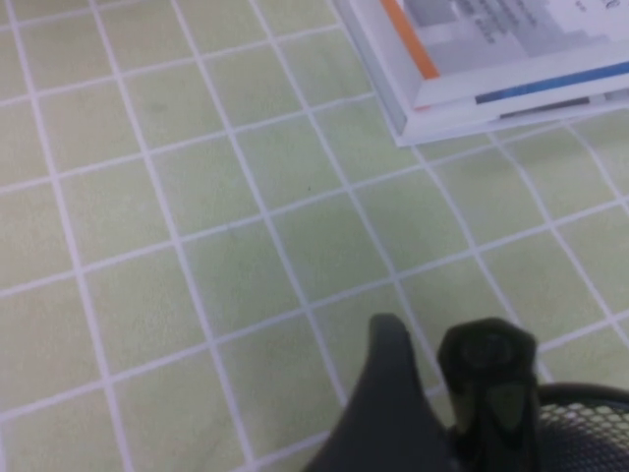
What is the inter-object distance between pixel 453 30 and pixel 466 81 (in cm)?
2.7

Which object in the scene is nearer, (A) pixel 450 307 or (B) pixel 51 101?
(A) pixel 450 307

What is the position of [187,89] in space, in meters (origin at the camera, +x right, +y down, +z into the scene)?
(-0.057, -0.073, 0.286)

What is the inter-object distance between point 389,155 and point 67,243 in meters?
0.15

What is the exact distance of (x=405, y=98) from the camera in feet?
0.88

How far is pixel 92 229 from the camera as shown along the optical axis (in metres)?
0.25

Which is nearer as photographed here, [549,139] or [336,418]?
[336,418]

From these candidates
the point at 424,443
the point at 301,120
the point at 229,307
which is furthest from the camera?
the point at 301,120

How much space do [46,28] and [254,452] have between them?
0.23 metres

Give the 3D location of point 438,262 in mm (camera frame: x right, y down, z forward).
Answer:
(56, 8, 253)

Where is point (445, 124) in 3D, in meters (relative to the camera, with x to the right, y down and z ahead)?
(0.065, -0.055, 0.278)

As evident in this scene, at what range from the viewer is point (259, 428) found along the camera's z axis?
8.50 inches

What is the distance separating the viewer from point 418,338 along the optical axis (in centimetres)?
23.6

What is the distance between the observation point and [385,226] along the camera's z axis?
0.850ft

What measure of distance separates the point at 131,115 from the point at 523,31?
0.18 metres

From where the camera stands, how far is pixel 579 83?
0.29 meters

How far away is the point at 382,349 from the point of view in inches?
3.73

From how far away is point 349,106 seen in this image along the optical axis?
0.29 m

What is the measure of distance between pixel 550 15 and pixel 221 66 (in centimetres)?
15.8

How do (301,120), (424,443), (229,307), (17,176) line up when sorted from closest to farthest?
(424,443) → (229,307) → (17,176) → (301,120)

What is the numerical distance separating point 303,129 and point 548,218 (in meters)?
0.12

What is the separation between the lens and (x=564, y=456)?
216mm

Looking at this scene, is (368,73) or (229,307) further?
(368,73)
